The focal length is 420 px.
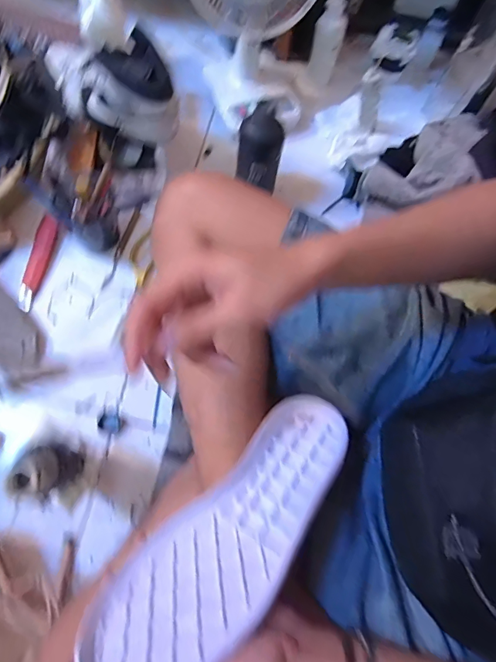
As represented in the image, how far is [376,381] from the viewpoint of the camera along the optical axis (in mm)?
450

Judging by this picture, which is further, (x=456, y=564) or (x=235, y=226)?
(x=235, y=226)

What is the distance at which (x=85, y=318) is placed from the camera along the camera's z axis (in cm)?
60.9

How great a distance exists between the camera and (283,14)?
59.5 centimetres

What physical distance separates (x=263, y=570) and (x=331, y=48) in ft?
2.569

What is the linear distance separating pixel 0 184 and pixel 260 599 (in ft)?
1.912

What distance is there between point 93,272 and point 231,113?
361mm

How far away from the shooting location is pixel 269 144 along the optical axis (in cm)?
58.4

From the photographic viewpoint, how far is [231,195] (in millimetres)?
455

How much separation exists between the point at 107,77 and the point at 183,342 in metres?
0.433

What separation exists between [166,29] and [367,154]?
47.4 centimetres

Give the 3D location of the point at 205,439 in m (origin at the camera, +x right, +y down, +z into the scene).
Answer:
(-0.043, 0.101, 0.431)

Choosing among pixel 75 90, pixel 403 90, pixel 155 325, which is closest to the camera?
pixel 155 325

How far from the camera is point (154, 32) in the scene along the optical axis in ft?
2.471

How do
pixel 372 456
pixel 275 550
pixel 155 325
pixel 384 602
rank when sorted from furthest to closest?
pixel 372 456 → pixel 384 602 → pixel 275 550 → pixel 155 325

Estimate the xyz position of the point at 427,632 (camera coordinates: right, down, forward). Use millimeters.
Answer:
(147, 245, 407)

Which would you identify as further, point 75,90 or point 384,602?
point 75,90

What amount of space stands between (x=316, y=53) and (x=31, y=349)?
2.290 ft

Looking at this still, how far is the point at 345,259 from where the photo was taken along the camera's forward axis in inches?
12.22

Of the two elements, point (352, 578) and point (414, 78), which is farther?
point (414, 78)

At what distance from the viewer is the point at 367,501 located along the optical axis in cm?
44.0

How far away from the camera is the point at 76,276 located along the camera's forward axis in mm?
621

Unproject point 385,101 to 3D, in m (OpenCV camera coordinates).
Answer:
(0.272, -0.461, 0.803)
